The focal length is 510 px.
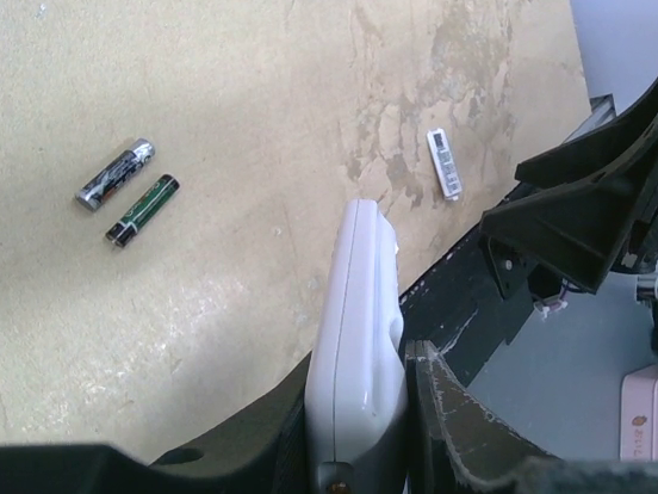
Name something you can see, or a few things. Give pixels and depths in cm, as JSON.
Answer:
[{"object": "tan mottled tabletop", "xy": [10, 331], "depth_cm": 23.7}]

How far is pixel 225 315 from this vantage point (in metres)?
0.301

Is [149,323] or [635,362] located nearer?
[149,323]

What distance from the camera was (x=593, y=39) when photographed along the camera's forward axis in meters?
0.659

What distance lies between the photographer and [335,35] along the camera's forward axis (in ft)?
1.175

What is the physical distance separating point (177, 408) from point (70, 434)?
49mm

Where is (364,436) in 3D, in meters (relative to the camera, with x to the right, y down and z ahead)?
(0.007, 0.035, 0.095)

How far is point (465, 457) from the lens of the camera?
68 millimetres

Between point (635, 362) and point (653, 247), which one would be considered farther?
point (635, 362)

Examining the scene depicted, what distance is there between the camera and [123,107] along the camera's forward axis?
26.9 cm

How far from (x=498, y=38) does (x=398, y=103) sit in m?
0.179

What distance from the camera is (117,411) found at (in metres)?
0.263

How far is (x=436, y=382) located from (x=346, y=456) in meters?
0.025

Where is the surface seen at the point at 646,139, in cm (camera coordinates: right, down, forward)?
(15.4, -5.3, 22.9)

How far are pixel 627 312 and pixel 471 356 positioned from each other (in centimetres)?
42.7

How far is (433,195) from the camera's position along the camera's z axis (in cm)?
42.6

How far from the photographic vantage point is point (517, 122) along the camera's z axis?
1.709 feet

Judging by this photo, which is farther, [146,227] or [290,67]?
[290,67]
